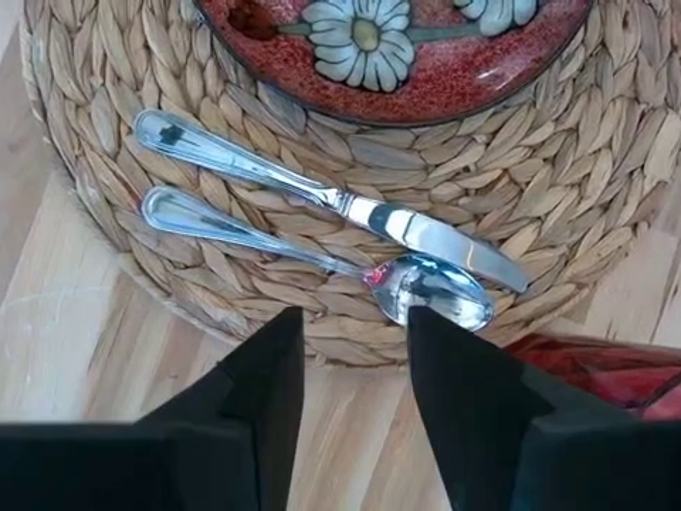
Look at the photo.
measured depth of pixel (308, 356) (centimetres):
24.2
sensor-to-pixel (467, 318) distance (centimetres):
21.8
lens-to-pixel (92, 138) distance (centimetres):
22.6
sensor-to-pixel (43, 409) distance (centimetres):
23.1
